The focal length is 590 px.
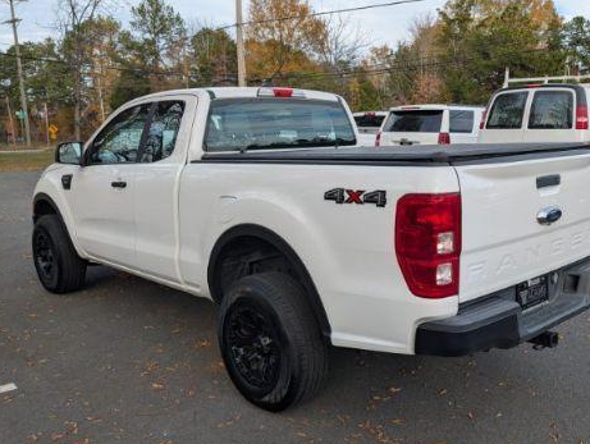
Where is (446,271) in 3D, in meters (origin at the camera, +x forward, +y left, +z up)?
(2.55, -0.66, -0.22)

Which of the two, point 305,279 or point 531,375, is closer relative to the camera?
point 305,279

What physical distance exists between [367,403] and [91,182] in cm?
303

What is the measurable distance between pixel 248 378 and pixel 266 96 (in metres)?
2.10

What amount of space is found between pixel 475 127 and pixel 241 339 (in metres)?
8.97

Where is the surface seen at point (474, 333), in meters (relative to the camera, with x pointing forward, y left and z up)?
(2.56, -0.80, -0.49)

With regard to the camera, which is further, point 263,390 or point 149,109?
point 149,109

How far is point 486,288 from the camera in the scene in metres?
2.76

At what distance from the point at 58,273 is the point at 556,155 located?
14.9 feet

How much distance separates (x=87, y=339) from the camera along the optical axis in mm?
4598

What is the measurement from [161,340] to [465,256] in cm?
272

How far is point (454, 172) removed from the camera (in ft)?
8.36

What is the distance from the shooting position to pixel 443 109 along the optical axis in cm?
1079

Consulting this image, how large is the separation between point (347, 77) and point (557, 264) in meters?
37.6

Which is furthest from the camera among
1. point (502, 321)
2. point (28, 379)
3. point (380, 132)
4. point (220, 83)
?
point (220, 83)

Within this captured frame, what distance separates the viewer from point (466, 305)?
2.70 m

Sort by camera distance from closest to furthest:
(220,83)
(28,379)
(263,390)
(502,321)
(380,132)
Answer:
(502,321) → (263,390) → (28,379) → (380,132) → (220,83)

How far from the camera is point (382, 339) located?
2740mm

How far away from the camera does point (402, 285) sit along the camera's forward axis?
261 centimetres

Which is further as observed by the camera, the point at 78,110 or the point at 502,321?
the point at 78,110

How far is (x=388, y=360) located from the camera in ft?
13.1

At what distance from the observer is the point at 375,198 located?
2.63 m

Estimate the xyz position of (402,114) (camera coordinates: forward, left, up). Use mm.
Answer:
(11223, -2055, 2047)
